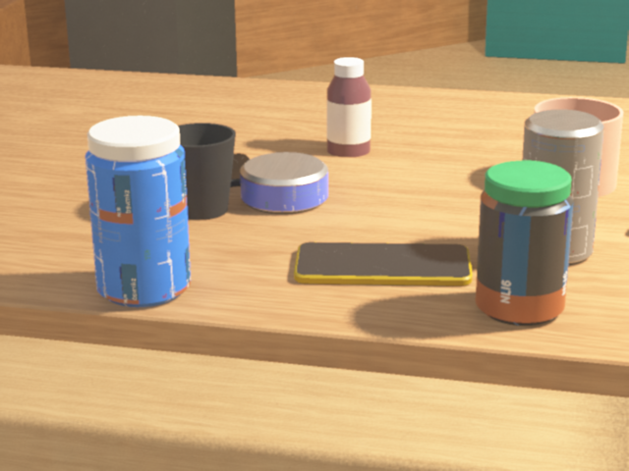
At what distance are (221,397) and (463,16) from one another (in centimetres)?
244.4

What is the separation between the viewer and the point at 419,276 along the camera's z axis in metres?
1.035

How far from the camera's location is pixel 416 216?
117.4 cm

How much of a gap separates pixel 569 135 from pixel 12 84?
2.707 feet

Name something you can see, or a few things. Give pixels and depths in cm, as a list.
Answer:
- phone (383, 264): 105.6 cm

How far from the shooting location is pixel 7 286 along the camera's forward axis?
104.3 centimetres

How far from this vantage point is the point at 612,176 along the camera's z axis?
3.996ft

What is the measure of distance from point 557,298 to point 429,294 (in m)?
0.109

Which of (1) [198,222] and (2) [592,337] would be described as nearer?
(2) [592,337]

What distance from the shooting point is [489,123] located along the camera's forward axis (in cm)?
142.6

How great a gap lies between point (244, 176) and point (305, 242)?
12.3cm

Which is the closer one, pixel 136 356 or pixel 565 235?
pixel 565 235

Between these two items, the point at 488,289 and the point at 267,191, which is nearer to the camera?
the point at 488,289

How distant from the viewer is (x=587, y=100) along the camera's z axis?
4.114ft

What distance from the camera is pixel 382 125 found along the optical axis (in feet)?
4.669

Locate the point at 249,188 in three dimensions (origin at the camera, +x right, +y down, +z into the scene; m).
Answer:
(-0.062, -0.044, 1.183)

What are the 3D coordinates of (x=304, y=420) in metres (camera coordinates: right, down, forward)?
(-0.017, 0.308, 2.073)

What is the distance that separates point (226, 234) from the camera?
114.0cm
